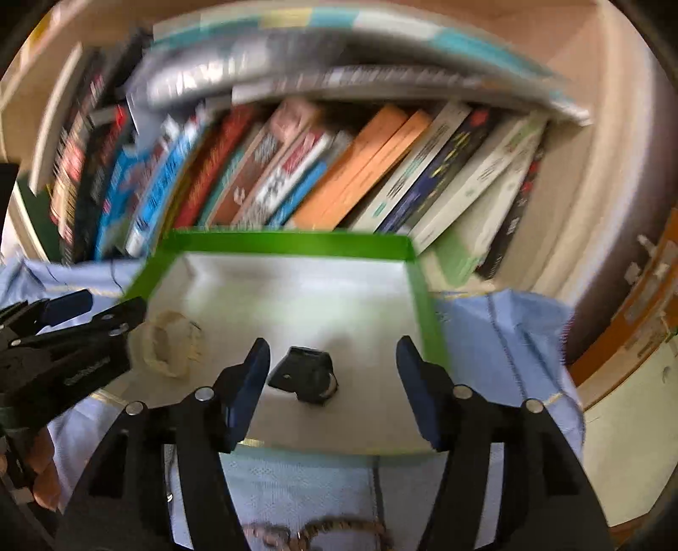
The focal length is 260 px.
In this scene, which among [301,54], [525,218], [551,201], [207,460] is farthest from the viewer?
[525,218]

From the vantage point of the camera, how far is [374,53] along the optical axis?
128 millimetres

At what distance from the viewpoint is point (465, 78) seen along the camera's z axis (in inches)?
4.84

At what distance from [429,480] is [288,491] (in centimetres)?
10.8

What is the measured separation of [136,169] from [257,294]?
208mm

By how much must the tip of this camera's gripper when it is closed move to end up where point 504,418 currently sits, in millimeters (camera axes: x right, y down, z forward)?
(52, 8, -69)

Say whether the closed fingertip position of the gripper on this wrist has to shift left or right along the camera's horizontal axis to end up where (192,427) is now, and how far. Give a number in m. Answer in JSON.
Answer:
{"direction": "left", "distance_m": 0.041}

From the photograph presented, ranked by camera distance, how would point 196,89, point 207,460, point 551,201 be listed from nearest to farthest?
1. point 207,460
2. point 196,89
3. point 551,201

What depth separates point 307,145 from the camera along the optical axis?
0.664 ft

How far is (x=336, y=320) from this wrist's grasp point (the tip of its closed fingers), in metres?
0.139

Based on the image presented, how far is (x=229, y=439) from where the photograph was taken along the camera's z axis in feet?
0.199

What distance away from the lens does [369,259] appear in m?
0.282

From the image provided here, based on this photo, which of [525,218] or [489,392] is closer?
[489,392]

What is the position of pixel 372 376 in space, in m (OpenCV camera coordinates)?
(0.034, 0.089, 0.220)

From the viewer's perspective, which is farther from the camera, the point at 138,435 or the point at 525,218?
the point at 525,218

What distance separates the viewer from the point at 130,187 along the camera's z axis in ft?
0.733

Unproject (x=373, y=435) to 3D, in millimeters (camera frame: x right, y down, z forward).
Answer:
(30, 128, 180)

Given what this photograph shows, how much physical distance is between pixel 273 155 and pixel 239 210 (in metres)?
0.073

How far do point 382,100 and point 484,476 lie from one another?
0.845ft

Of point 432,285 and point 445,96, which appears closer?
point 445,96

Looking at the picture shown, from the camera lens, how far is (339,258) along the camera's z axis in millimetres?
282

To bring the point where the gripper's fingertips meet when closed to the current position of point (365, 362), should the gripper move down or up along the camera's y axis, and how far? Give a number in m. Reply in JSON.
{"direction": "down", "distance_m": 0.043}

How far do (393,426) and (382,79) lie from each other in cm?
25.9

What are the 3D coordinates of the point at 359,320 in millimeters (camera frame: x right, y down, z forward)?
(26, 46, 269)

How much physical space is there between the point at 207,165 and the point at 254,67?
121 mm

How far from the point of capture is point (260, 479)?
14.8 centimetres

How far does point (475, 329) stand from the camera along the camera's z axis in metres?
0.258
